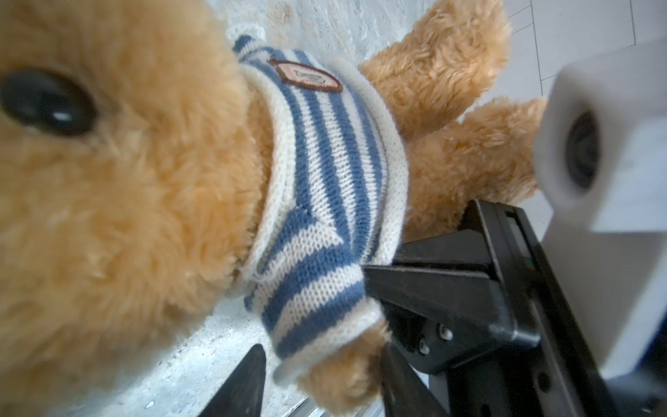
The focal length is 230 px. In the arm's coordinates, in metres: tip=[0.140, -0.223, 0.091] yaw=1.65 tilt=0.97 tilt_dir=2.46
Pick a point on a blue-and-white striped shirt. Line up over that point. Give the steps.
Blue-and-white striped shirt: pixel (325, 173)
Going straight down, the gripper lands at: (319, 356)
Gap right in the picture ≈ -0.010 m (measured in the arm's xy plane; from this camera angle, the point appears right of the landing spot)
Gap up in the picture ≈ 0.066 m
Picture right, in the arm's axes = (cos(yaw), sin(yaw)) = (cos(1.65), sin(1.65)) = (-0.079, 0.997)
Picture up, in the arm's axes = (-sin(yaw), cos(yaw)) = (-0.997, -0.079)
Move = gap right × picture right + gap up × picture up = -0.010 × (-0.079, 0.997) + 0.066 × (-0.997, -0.079) = (-0.065, -0.015) m
New position = tip + move = (0.140, -0.223) + (-0.065, -0.015) = (0.075, -0.238) m
Distance to move = √((-0.065)² + (-0.015)²) = 0.067 m
Lined up to begin with (within 0.02 m)? 0.067 ≥ 0.02, so no
